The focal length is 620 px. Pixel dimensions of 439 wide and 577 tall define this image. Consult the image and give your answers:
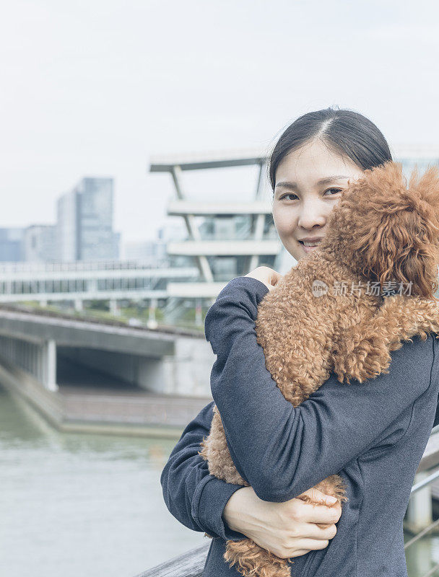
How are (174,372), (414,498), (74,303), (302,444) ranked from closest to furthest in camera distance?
1. (302,444)
2. (414,498)
3. (174,372)
4. (74,303)

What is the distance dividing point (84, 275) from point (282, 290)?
41.9 metres

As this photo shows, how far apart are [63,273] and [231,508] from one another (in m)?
41.9

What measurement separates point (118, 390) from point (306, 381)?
20019 millimetres

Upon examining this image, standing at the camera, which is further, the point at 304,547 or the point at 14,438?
the point at 14,438

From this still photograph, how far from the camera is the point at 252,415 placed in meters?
1.03

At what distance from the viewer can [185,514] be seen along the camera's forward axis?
1278 millimetres

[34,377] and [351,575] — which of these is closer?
[351,575]

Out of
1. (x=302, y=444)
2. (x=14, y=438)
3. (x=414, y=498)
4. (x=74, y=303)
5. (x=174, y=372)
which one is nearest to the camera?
(x=302, y=444)

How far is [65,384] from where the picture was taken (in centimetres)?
2141

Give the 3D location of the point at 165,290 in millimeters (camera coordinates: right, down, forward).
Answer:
(-3520, 118, 40875)

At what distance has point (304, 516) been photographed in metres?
1.07

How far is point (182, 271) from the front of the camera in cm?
3903

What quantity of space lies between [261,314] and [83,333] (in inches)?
753

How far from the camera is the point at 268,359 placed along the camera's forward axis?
3.61 feet

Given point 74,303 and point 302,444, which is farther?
point 74,303

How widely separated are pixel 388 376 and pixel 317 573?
0.37 meters

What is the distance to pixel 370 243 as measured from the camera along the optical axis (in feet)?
3.45

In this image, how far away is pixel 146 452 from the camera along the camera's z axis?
1383 centimetres

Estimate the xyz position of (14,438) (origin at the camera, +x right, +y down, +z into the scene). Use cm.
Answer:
(-497, 364, 1512)

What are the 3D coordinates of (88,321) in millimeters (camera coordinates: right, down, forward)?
(-4628, 1160, 22062)

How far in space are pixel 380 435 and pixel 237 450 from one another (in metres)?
0.25

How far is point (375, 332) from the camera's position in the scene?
1071mm
